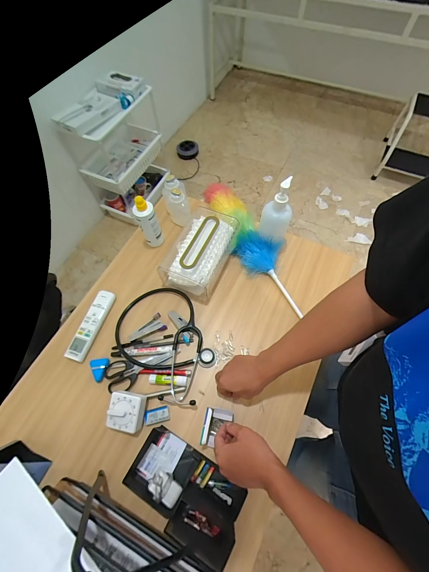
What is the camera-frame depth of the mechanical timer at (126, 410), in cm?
54.5
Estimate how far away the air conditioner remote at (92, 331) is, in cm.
64.5
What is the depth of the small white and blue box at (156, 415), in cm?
55.7
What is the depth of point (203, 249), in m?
0.641
